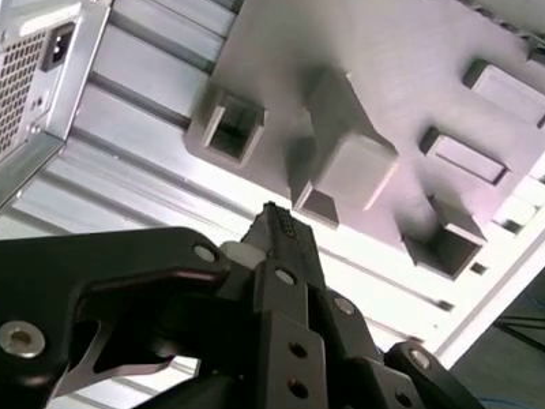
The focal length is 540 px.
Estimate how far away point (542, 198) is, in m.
0.377
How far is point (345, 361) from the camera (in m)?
0.109
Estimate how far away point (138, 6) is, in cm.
32.3
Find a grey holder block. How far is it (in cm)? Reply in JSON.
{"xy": [450, 250], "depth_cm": 37.5}
